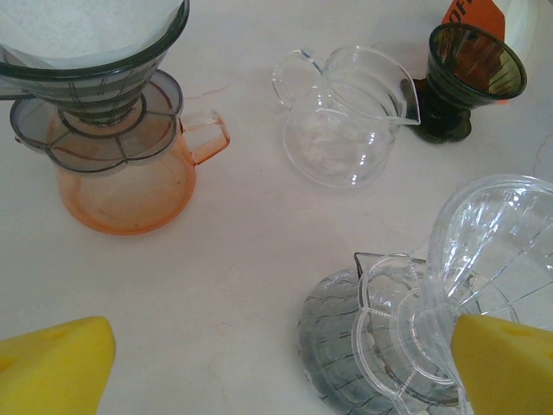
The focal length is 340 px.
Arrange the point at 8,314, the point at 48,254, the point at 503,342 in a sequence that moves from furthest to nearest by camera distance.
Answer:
the point at 48,254 > the point at 8,314 > the point at 503,342

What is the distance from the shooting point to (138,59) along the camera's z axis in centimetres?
14.1

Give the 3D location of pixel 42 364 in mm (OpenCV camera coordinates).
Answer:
(-47, 32, 68)

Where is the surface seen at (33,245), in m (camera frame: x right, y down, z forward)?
(-0.181, 0.028, 0.249)

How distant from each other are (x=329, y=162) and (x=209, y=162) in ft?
0.385

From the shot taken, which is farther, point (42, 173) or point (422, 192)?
point (422, 192)

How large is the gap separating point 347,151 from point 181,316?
22.3 cm

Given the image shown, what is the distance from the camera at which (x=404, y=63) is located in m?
0.437

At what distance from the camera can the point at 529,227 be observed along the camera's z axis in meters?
0.151

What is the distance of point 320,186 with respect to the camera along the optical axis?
326mm

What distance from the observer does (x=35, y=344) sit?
0.075m

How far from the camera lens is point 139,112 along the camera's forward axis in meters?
0.214

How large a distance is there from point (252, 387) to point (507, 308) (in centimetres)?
16.8

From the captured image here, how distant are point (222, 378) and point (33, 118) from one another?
205 millimetres

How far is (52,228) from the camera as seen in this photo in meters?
0.257

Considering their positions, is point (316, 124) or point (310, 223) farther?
point (316, 124)

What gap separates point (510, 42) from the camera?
37.2 centimetres
